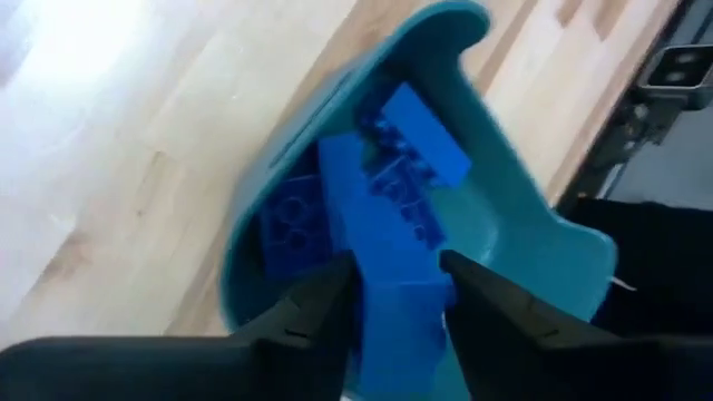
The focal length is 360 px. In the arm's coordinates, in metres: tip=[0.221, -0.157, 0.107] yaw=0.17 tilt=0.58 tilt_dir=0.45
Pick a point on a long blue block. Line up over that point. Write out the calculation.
Long blue block: at (389, 256)
Spot straight below the gripper: (307, 222)
Offset right in the picture ≈ -0.011 m (measured parallel to the ground, though from here the point appears right of the landing spot)
Offset up in the picture ≈ 0.009 m (measured parallel to the ground, though from here the point appears below the landing spot)
Picture right, in the arm's axes = (cos(yaw), sin(yaw)) = (cos(0.17), sin(0.17)) = (0.986, 0.169)
Picture up, in the arm's axes = (-sin(yaw), cos(yaw)) = (-0.169, 0.986)
Move = offset right × picture right + offset up × picture up = -0.011 × (0.986, 0.169) + 0.009 × (-0.169, 0.986) = (-0.012, 0.007) m
Target = tip + move = (0.221, -0.157) + (-0.012, 0.007) = (0.209, -0.150) m
Distance to move = √((-0.012)² + 0.007²) = 0.014 m
Lined up before moving (within 0.02 m)? 0.014 < 0.02, so yes
